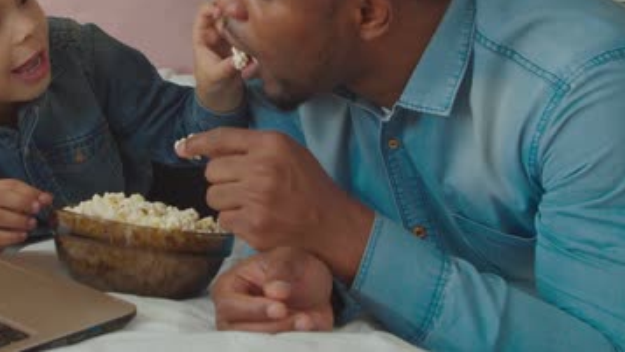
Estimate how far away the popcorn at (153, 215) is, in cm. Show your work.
Edges: (73, 205), (223, 232)
Actual span ≈ 14.9 cm
Span in the image = √((223 − 73)² + (232 − 205)²) = 152 px
Focal length ≈ 1140 px
Depth = focal length × actual span ÷ span in the image = 1140 × 14.9 ÷ 152 = 111.8 cm
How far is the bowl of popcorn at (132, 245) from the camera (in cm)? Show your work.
Edges: (53, 229), (230, 252)
Actual span ≈ 16.8 cm
Span in the image = √((230 − 53)² + (252 − 229)²) = 178 px
Depth = focal length × actual span ÷ span in the image = 1140 × 16.8 ÷ 178 = 107.6 cm
